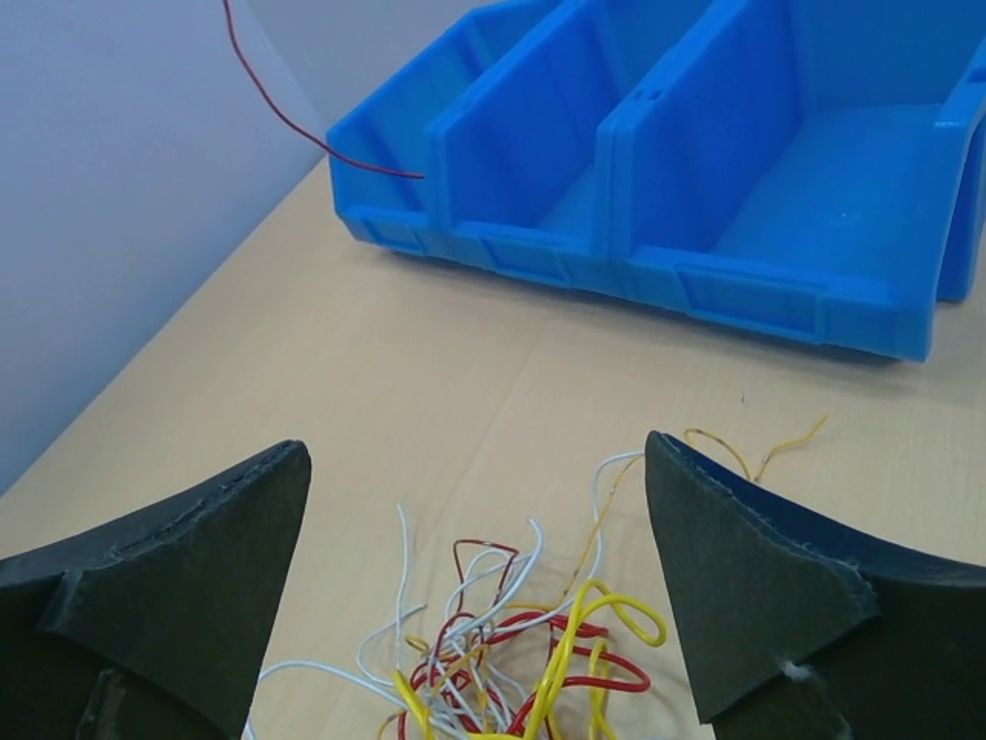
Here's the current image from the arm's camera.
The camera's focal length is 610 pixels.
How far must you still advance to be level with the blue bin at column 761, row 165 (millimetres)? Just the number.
279

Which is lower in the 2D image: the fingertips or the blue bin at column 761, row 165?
the fingertips

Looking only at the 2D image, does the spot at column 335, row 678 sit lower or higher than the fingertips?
lower

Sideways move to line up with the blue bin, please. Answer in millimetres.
right by 182

